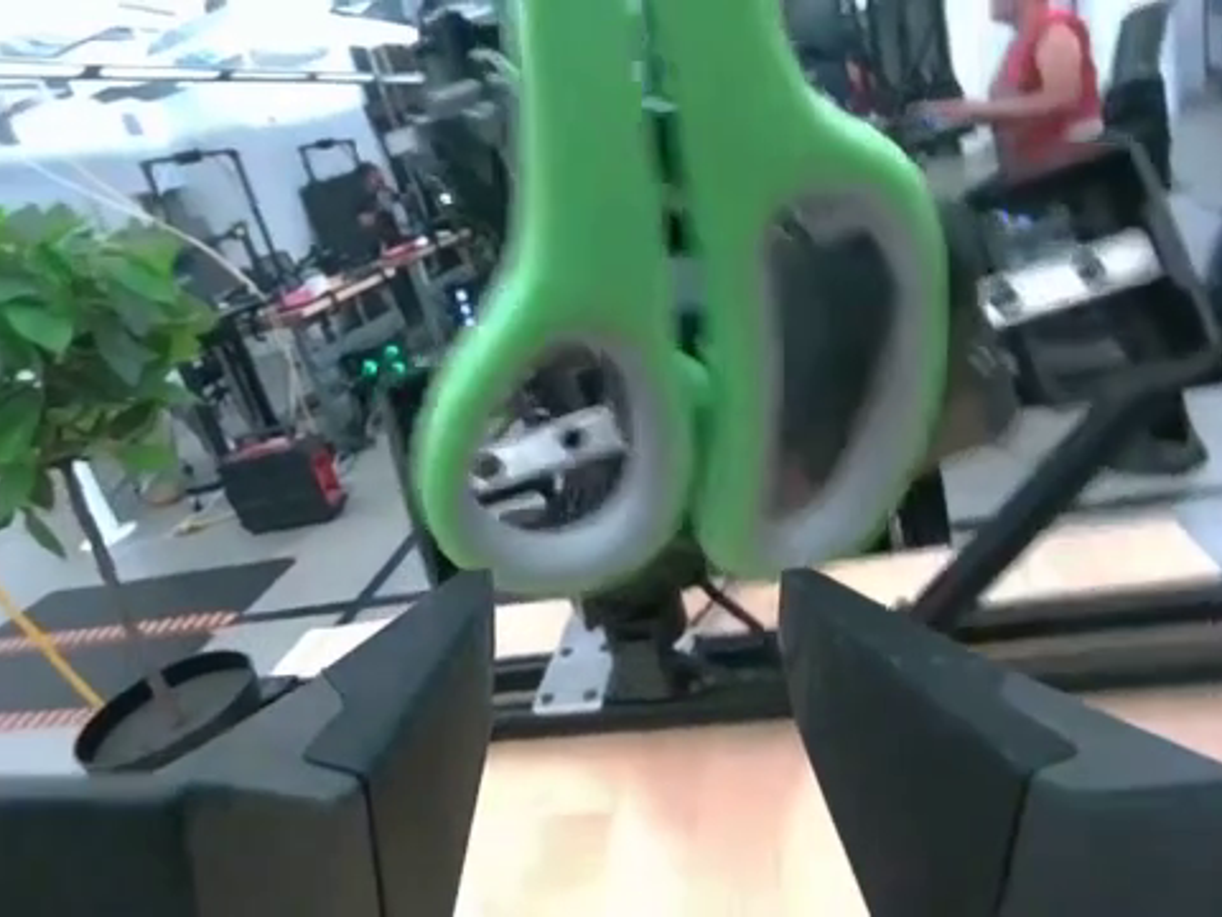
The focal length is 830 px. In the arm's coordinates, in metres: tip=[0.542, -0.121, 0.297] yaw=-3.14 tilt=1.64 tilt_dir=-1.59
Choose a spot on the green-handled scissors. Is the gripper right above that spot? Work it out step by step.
Green-handled scissors: at (772, 149)
Spot straight below the gripper: (642, 609)
Offset right in the image ≈ 0.028 m
Offset up in the image ≈ -0.001 m
Image right, in the arm's axes = (cos(yaw), sin(yaw)) = (cos(-3.14), sin(-3.14)) = (-1.000, -0.002)
Image up, in the arm's axes = (-sin(yaw), cos(yaw)) = (0.002, -1.000)
Move = offset right * image right + offset up * image up = 0.028 * (-1.000, -0.002) + (-0.001) * (0.002, -1.000) = (-0.028, 0.001) m
Target = tip + move = (0.542, -0.121) + (-0.028, 0.001) = (0.514, -0.120) m
Length of the move = sqrt((-0.028)^2 + 0.001^2) = 0.028 m
Lined up (within 0.02 m)? 0.028 >= 0.02, so no
